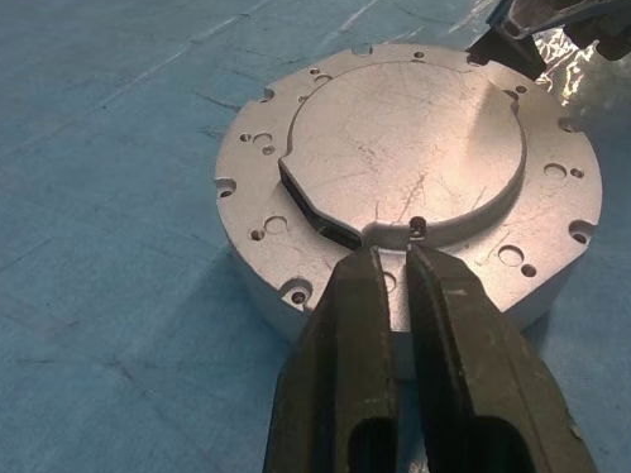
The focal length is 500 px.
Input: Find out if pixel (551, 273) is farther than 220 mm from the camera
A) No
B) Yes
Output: A)
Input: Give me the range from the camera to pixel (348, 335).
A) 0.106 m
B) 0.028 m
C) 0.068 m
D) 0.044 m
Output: C)
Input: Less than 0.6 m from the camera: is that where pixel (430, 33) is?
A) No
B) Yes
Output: B)
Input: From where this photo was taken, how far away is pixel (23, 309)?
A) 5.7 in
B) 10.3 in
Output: A)
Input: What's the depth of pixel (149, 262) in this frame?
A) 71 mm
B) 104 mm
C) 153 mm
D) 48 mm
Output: C)
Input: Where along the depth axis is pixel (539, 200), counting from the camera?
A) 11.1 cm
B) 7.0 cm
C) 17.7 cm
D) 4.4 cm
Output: A)
